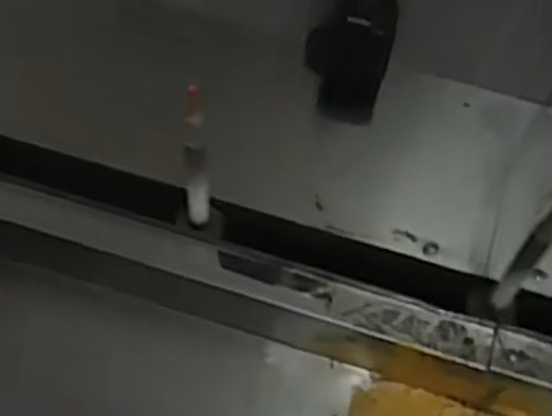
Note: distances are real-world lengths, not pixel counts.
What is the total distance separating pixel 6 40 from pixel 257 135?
0.27 meters

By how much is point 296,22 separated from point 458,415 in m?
0.40

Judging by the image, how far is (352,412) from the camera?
0.73 metres

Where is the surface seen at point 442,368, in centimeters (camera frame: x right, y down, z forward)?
(13.5, 13.1, 69.4)

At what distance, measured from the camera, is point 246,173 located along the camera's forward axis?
87.5 centimetres

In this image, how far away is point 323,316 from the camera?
2.281ft

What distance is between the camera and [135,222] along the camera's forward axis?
0.79 m

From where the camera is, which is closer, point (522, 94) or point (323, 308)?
point (323, 308)

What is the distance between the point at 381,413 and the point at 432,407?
0.148ft

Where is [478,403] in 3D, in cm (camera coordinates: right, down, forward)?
(16.9, 16.3, 70.9)

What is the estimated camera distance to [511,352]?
684 millimetres

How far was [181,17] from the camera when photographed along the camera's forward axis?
0.86m

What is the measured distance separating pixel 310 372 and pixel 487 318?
0.16 metres

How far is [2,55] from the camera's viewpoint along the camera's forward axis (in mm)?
842

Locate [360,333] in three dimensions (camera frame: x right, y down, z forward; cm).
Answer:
(6.9, 10.3, 69.8)

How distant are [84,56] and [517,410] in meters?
0.53

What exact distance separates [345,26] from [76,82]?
0.29 meters

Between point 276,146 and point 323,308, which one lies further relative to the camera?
point 276,146

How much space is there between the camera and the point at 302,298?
2.285 ft

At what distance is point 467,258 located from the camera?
0.75 metres
